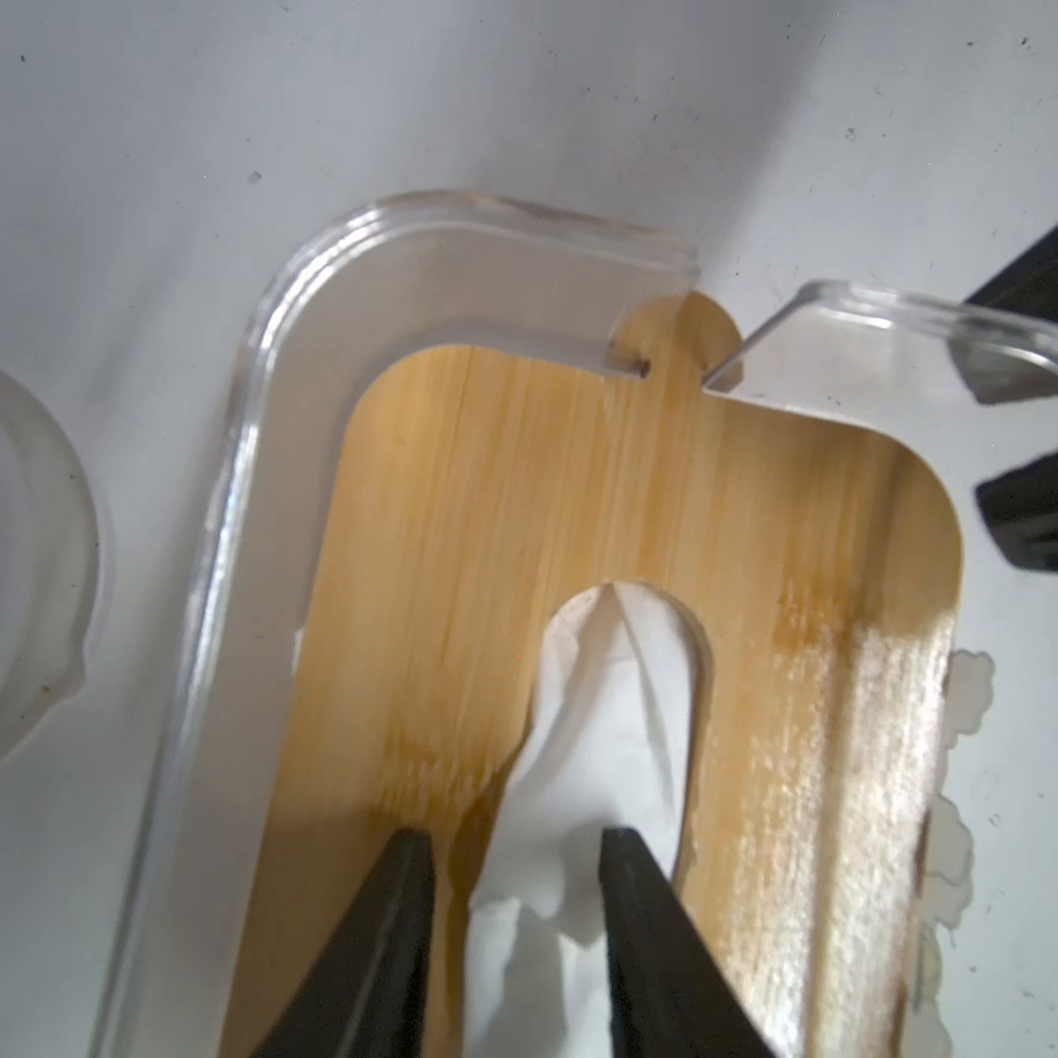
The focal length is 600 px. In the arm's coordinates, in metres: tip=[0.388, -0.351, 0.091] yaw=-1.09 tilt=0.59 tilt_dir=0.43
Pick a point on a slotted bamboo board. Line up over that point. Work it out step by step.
Slotted bamboo board: at (532, 479)
Where the gripper would land: (519, 853)
Gap right in the picture ≈ 0.002 m
Gap up in the picture ≈ 0.055 m
Picture right, in the arm's axes = (cos(yaw), sin(yaw)) = (cos(-1.09), sin(-1.09)) = (0.462, -0.887)
Picture up, in the arm's axes = (-sin(yaw), cos(yaw)) = (0.887, 0.462)
Move = gap right × picture right + gap up × picture up = 0.002 × (0.462, -0.887) + 0.055 × (0.887, 0.462) = (0.050, 0.024) m
Goal = tip + move = (0.388, -0.351) + (0.050, 0.024) = (0.438, -0.327) m
Distance to move = √(0.050² + 0.024²) = 0.055 m
Already lined up (within 0.02 m)? 0.055 ≥ 0.02, so no
